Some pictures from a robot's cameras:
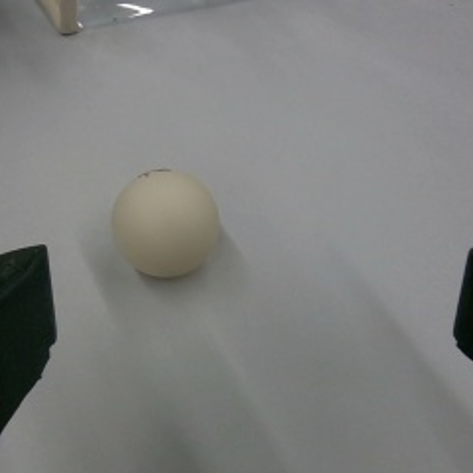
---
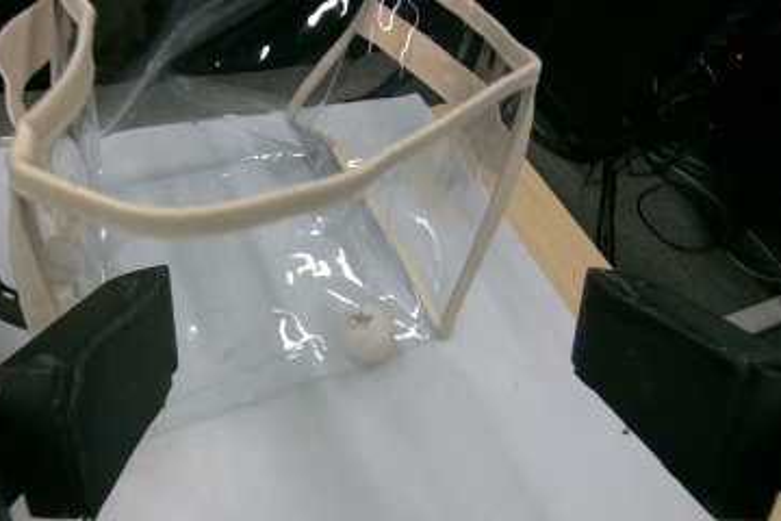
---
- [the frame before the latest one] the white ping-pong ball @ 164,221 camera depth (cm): 14.3
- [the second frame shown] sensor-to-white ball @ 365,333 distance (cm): 31.7
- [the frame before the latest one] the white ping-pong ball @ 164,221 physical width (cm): 3.8
